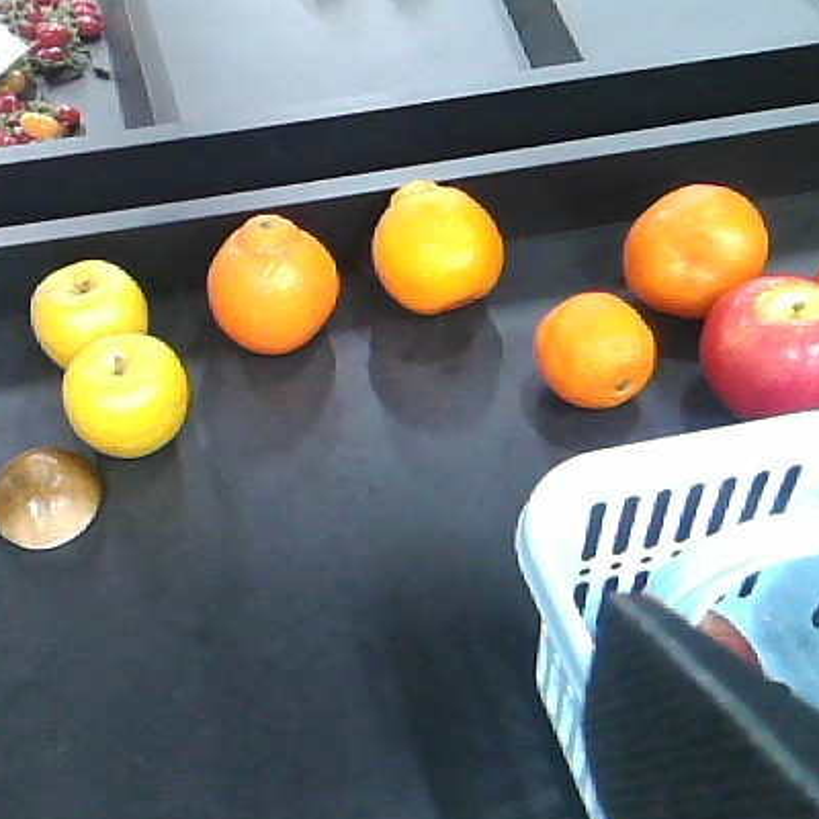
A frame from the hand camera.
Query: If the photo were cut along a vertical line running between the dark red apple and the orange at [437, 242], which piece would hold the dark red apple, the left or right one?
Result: right
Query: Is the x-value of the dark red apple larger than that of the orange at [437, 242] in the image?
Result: yes
